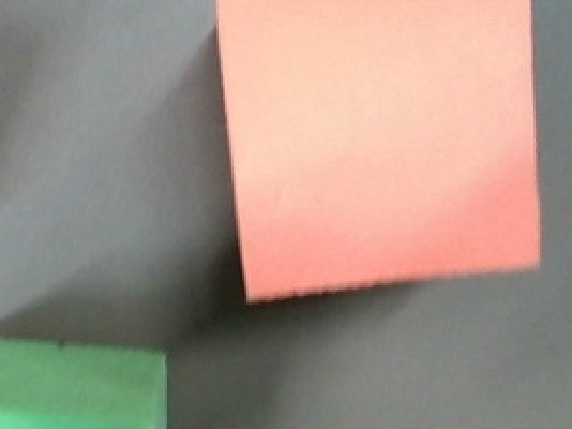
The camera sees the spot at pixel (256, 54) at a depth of 164 mm.
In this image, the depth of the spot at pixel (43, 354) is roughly 215 mm.
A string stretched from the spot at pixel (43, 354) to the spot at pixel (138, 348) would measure 27 mm.
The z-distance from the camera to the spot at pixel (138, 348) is 228 mm.
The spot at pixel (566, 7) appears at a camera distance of 226 mm.
